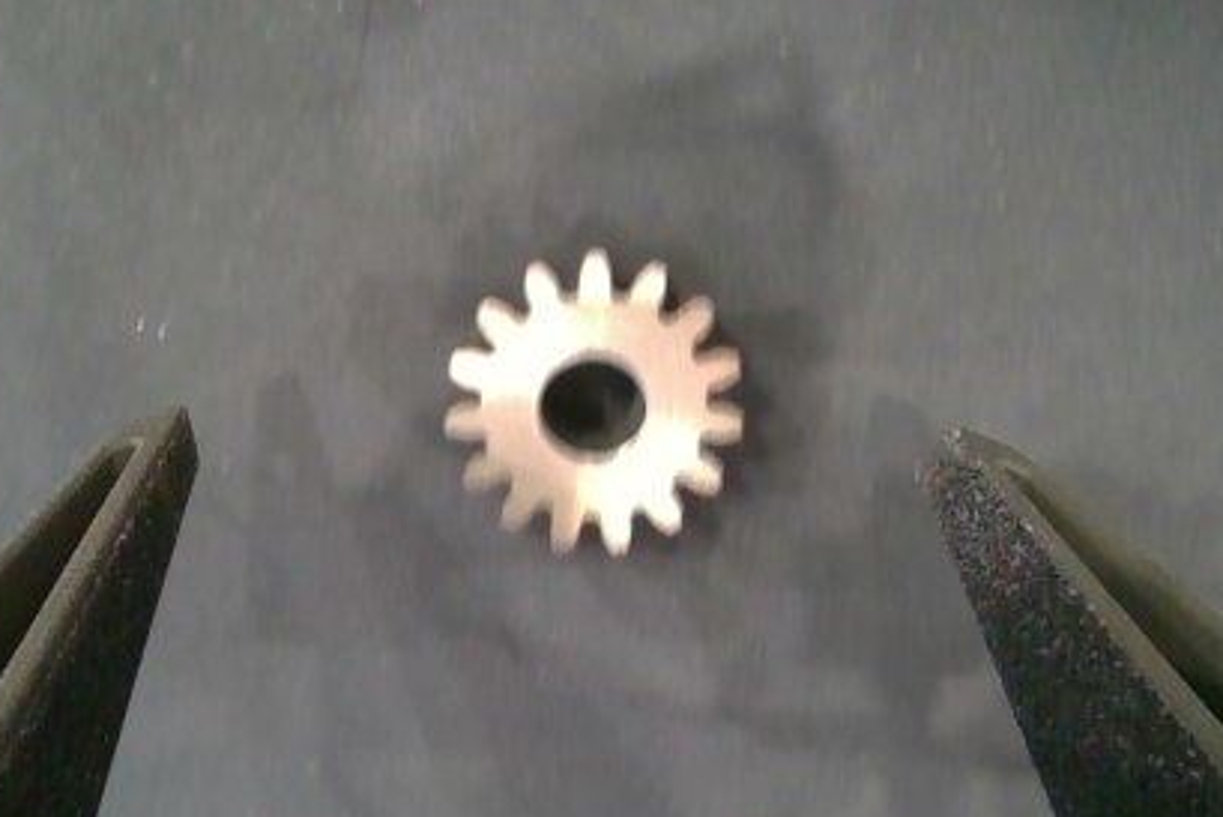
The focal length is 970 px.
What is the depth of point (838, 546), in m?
0.164
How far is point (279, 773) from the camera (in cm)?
18.6
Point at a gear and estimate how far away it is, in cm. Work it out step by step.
Pixel: (590, 417)
Endpoints: (587, 520), (603, 251)
Apparent size = √((603 − 587)² + (520 − 251)²) = 269 px
Real size ≈ 3.9 cm
Depth = focal length × real size / apparent size = 970 × 3.9 / 269 = 14.1 cm
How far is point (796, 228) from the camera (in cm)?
15.1
